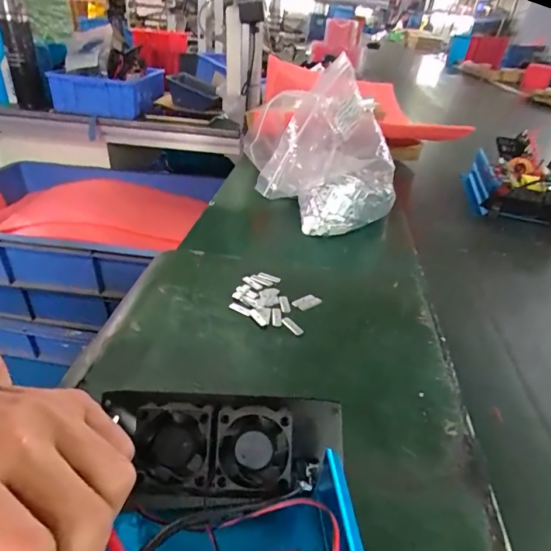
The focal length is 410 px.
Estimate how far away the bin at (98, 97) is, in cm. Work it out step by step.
Endpoints: (51, 97), (163, 93)
True span ≈ 27.8 cm
Apparent span = sqrt((163 - 51)^2 + (97 - 93)^2) = 112 px
Depth = focal length * true span / apparent span = 410 * 27.8 / 112 = 101.8 cm
